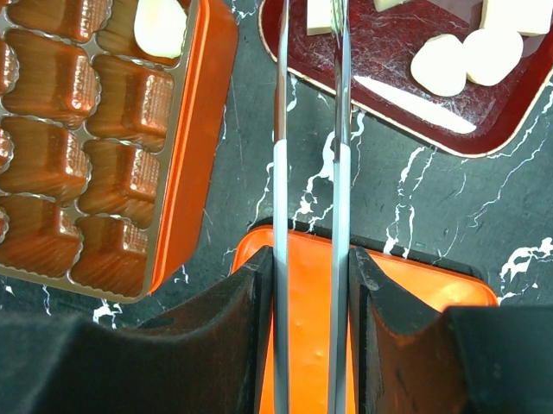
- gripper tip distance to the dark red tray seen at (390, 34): 16 centimeters
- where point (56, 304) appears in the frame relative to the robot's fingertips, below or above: below
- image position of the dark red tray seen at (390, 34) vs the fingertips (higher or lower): higher
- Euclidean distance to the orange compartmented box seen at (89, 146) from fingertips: 14 centimeters
